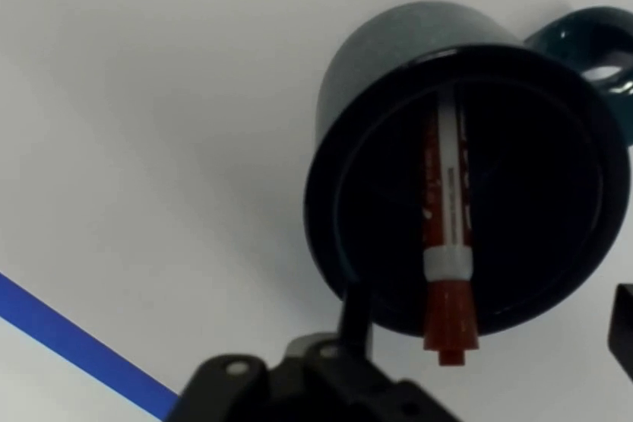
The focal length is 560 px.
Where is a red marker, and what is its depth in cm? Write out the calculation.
Position in the image: (450, 308)
Endpoints: (423, 226), (470, 226)
Size in the image = 470 - 423 = 47 px
True size ≈ 1.6 cm
Distance = focal length * true size / size in the image = 560 * 1.6 / 47 = 19.1 cm
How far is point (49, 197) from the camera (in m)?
0.251
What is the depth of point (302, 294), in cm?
29.6
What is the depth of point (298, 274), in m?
0.288
